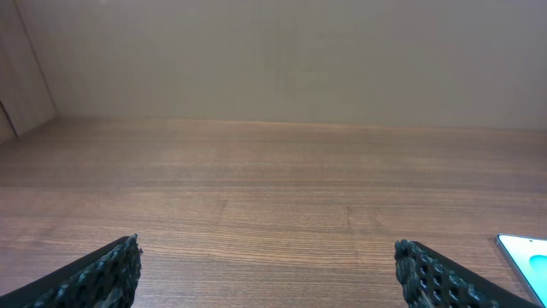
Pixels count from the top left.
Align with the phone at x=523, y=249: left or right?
right

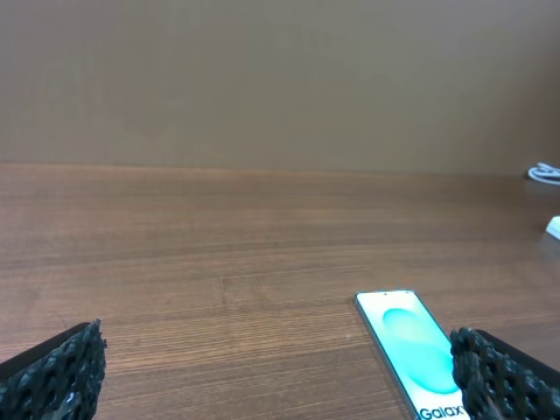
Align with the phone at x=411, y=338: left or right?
right

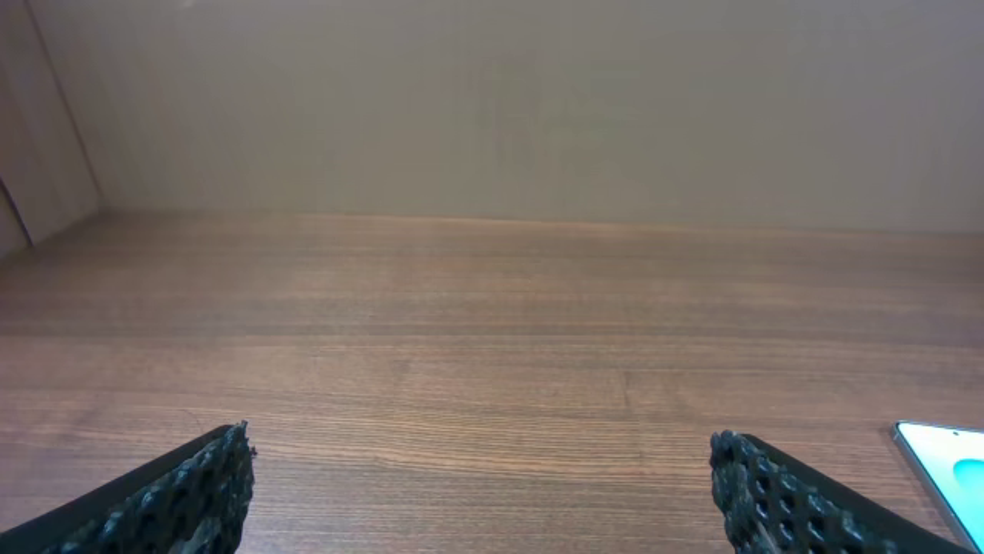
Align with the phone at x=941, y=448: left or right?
right

